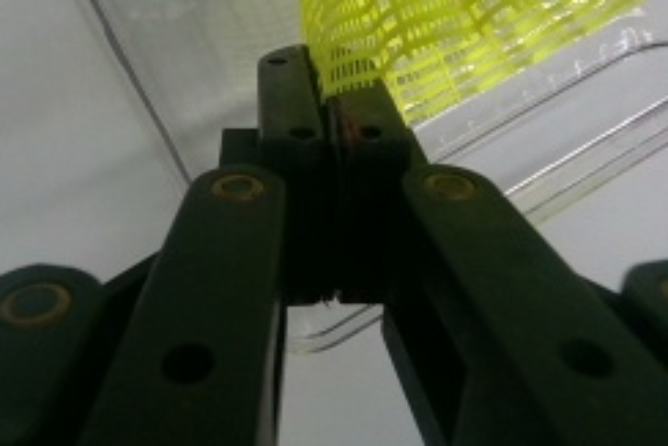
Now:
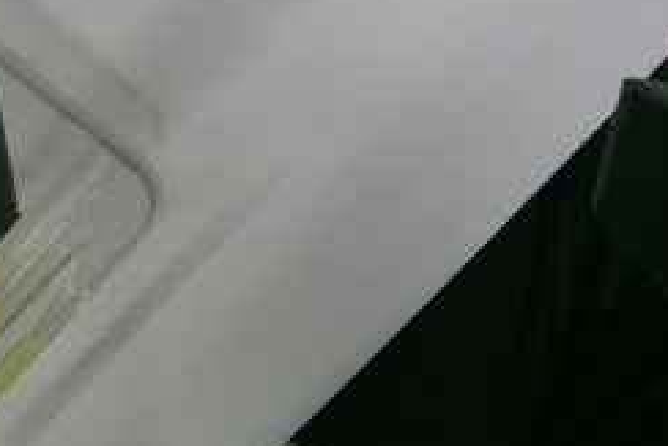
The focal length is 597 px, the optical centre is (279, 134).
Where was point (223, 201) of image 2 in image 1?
[635, 95]
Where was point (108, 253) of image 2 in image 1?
[527, 103]
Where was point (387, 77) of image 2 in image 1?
out of view
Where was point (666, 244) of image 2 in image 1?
on the gripper
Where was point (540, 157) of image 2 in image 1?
out of view
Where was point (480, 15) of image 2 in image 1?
out of view
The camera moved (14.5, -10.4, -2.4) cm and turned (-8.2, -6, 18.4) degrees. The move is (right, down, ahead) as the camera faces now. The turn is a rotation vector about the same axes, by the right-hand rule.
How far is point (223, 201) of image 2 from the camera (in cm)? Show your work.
Same point in image 1: (635, 95)
Lens distortion: small
Corrected for the turn = (635, 95) rotated by (8.2, 6, -18.4) degrees = (690, -131)
Shift in x = 690 - 223 = 467 px
Pixels from centre = 690 - 279 = 411 px
Depth = (focal length * move right - pixels from centre * move ahead) / shift = (597 * 14.5 - 411 * (-2.4)) / 467 = (8656.5 - (-986.4)) / 467 = 9642.9 / 467 = 20.6 cm
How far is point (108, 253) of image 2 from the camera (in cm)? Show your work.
Same point in image 1: (527, 103)
Lens distortion: small
Corrected for the turn = (527, 103) rotated by (8.2, 6, -18.4) degrees = (572, -80)
Shift in x = 572 - 108 = 464 px
Pixels from centre = 572 - 279 = 293 px
Depth = (focal length * move right - pixels from centre * move ahead) / shift = (597 * 14.5 - 293 * (-2.4)) / 464 = (8656.5 - (-703.2)) / 464 = 9359.7 / 464 = 20.2 cm
